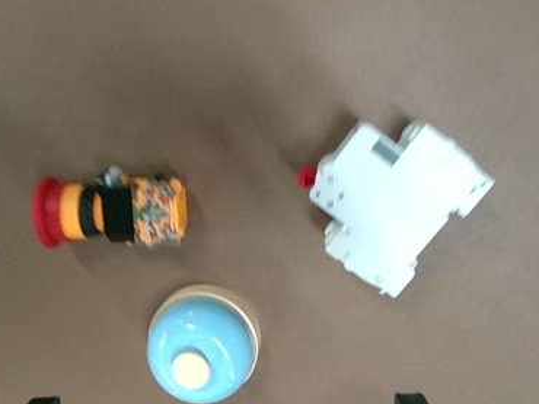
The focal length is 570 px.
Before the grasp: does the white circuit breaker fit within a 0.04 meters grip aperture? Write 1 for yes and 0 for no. 0
